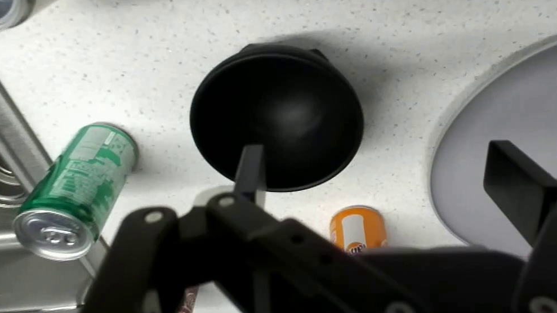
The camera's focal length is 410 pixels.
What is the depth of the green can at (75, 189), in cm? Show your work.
Real span ≈ 5.6 cm
Edges: (49, 170), (108, 214)
Span in pixels = sqrt((108 - 49)^2 + (214 - 170)^2) = 74 px
Depth = focal length * real span / span in pixels = 410 * 5.6 / 74 = 31.0 cm
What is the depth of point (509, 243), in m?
0.43
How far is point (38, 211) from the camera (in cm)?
28.3
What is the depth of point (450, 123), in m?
0.34
